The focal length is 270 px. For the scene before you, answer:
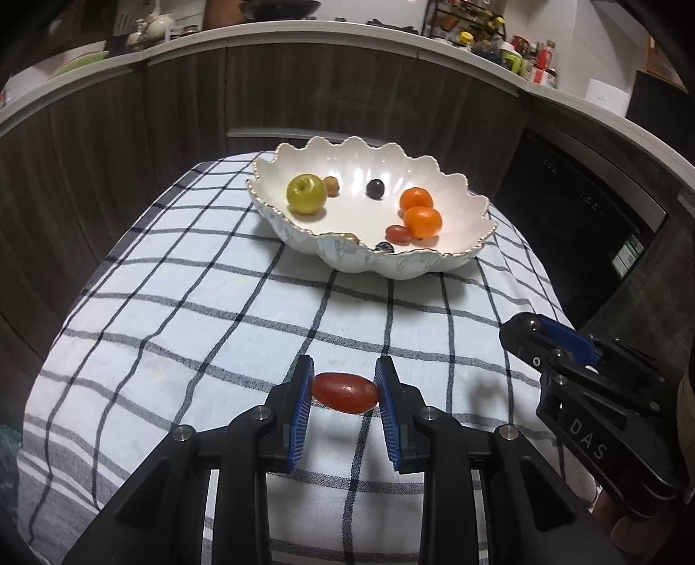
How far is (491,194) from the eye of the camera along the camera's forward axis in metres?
0.84

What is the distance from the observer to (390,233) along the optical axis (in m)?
0.29

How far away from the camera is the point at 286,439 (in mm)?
65

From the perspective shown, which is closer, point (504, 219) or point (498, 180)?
point (504, 219)

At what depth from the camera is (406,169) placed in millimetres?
371

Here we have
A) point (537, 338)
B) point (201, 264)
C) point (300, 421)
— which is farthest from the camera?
point (201, 264)

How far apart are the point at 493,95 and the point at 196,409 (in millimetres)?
1014

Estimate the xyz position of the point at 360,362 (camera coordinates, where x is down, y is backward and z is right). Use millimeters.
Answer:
(51, -202, 13)

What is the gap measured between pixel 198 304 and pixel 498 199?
38.45 inches

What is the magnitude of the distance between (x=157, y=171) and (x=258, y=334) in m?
1.10

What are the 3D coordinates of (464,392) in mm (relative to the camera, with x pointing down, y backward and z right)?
(78, -192, 97)

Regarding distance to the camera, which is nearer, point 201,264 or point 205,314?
point 205,314

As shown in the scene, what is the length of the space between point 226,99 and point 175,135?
25.9 centimetres

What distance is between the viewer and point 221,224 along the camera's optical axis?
29.1cm

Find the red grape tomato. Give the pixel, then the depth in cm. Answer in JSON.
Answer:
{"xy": [345, 393], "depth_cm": 10.3}

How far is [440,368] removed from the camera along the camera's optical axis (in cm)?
20.5

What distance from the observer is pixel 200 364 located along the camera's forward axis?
0.18 metres

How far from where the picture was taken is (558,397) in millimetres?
72
